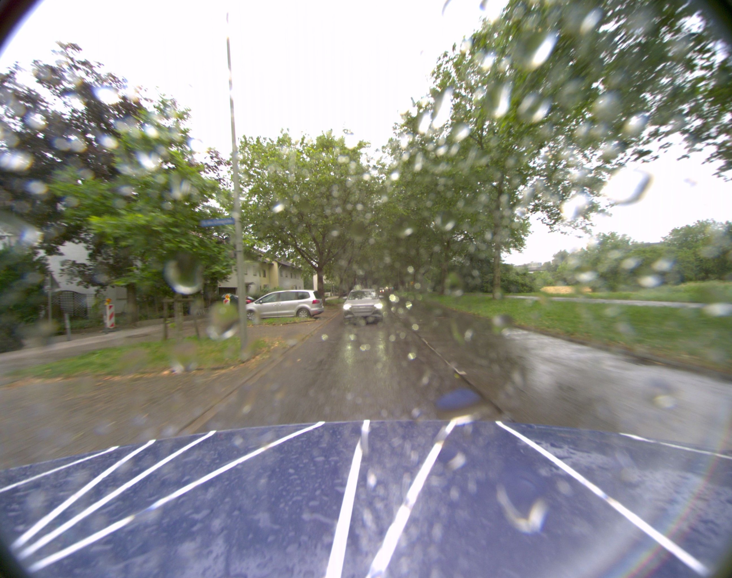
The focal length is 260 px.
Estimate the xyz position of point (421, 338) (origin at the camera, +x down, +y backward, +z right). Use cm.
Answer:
(155, -848, 179)

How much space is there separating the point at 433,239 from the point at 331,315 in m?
16.7

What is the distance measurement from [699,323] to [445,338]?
6.76 m

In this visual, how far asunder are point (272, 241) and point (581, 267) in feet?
235

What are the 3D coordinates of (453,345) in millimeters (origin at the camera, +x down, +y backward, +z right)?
(1539, -7369, 2482)

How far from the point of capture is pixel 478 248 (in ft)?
146

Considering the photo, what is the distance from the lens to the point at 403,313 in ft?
54.4

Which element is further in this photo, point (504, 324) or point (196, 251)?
point (504, 324)

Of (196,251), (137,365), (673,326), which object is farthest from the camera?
(673,326)

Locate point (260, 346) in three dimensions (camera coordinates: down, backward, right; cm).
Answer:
(155, -736, -307)

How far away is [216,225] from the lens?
5948 mm

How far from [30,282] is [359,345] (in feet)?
54.5

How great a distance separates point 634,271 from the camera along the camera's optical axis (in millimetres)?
34485

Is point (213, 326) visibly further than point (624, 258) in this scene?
No

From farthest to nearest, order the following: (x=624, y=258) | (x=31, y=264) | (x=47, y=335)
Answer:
(x=624, y=258) > (x=31, y=264) > (x=47, y=335)

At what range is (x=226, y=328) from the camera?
12252 mm

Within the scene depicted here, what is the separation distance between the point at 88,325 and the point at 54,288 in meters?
2.18

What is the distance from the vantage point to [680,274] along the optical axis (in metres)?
32.6

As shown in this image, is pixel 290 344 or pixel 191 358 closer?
pixel 191 358

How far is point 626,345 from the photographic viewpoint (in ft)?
19.5

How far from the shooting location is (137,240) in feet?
16.9

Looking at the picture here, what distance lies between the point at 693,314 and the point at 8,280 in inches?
1075

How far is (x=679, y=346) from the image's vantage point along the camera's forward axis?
5405 millimetres
